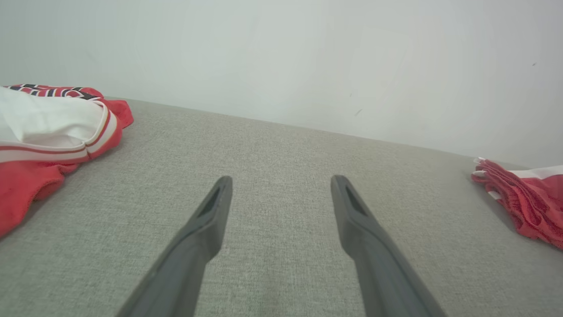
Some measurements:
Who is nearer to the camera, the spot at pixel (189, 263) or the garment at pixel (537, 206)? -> the spot at pixel (189, 263)
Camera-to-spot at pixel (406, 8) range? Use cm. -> 49.2cm
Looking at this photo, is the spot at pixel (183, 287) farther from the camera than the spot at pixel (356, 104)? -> no
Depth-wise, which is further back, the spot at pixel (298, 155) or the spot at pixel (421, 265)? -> the spot at pixel (298, 155)
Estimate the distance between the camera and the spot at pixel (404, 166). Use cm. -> 35.7cm
